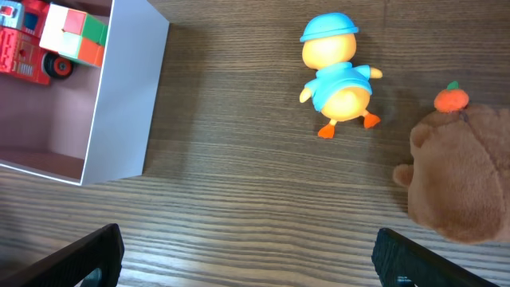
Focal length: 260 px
Q1. If I pad the canvas so the red plastic toy ends up centred, which side needs no padding, right or left?
Options: right | left
A1. right

Q2. If the brown plush and the red plastic toy traded places in a tray, with the red plastic toy moving to where the brown plush is, which way in the image would the red plastic toy move, right or left?
Options: left | right
A2. right

Q3. Suppose the photo is turned upside down. Does the brown plush end up nearer the bottom than the red plastic toy?
Options: yes | no
A3. no

Q4. To get the brown plush sharp after focusing on the red plastic toy, would the focus have to move closer in?
Options: no | yes
A4. yes

